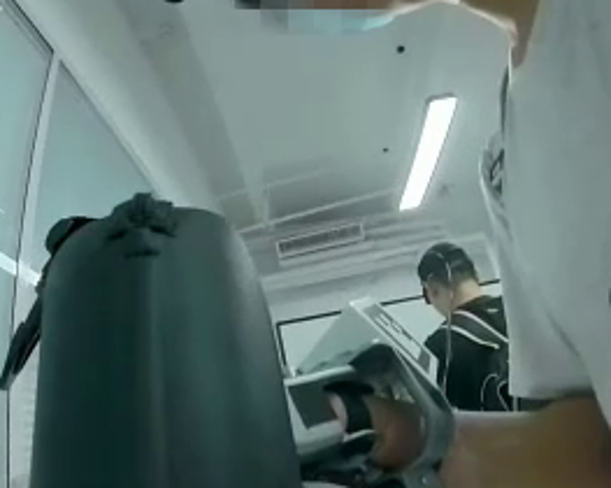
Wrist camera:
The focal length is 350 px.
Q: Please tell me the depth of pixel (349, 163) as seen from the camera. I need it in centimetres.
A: Maybe 373.0 centimetres.
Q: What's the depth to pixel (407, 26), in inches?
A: It's about 98.2 inches away.
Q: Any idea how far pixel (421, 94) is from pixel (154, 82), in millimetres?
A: Just about 2119 millimetres.
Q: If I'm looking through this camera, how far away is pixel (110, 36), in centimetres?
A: 148.8 centimetres from the camera.
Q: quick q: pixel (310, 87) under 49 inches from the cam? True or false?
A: false
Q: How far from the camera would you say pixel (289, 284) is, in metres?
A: The depth is 4.156 metres.
